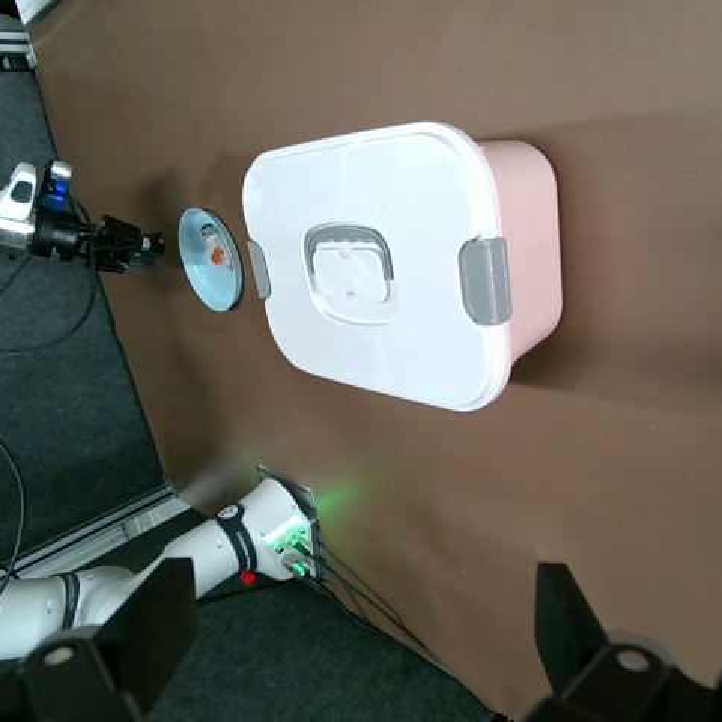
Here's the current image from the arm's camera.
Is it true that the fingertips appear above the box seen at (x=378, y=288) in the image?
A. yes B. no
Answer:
B. no
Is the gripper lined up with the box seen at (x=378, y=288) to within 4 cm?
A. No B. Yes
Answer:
A. No
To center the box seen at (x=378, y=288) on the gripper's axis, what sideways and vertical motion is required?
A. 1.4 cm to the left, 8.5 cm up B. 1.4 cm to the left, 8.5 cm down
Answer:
A. 1.4 cm to the left, 8.5 cm up
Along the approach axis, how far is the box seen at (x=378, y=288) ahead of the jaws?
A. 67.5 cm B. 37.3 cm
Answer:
B. 37.3 cm
